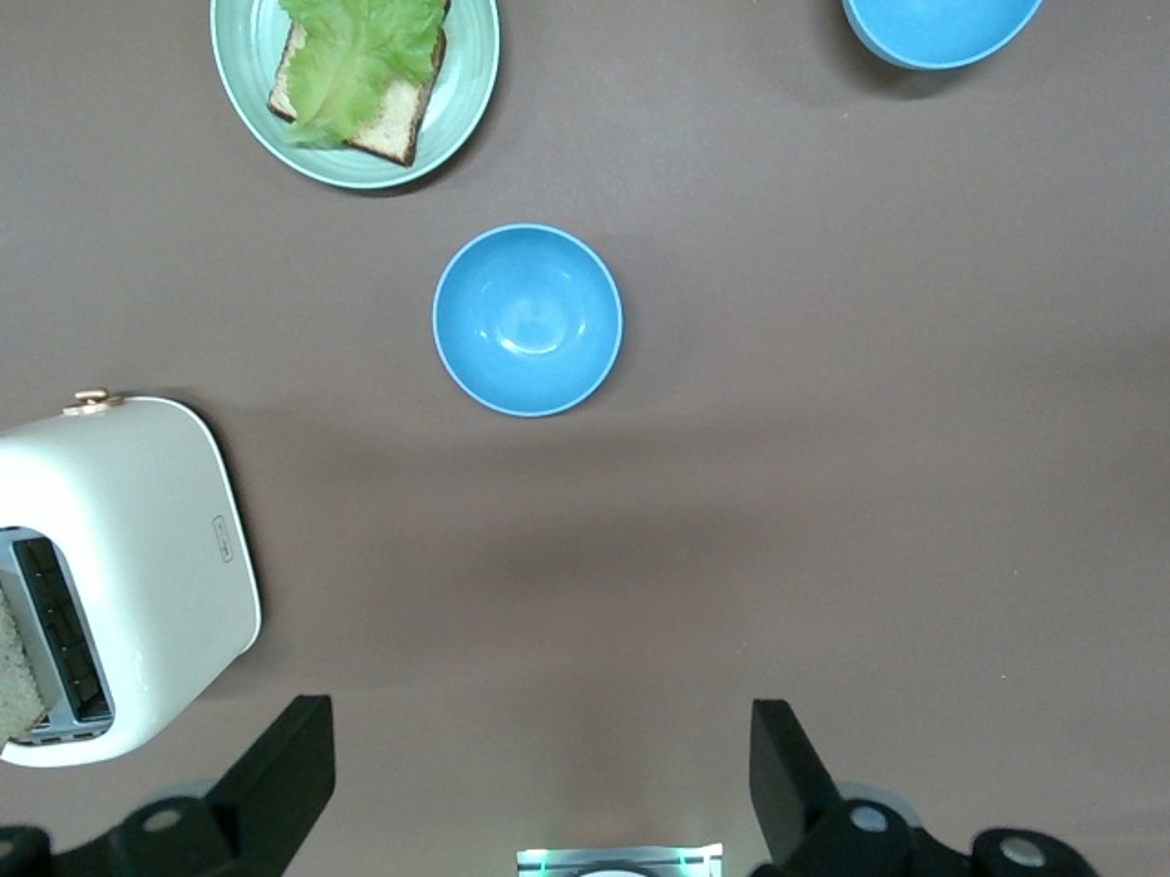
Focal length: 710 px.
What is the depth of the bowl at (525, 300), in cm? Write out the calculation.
Actual size ~ 13.5 cm
Edge pixels: (528, 225), (528, 415)
Size in pixels = 415 - 225 = 190 px
Distance from the camera = focal length * actual size / size in pixels = 710 * 13.5 / 190 = 50.4 cm
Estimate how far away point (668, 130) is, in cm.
51.6
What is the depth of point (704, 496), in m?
0.579
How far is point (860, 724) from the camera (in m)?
0.626
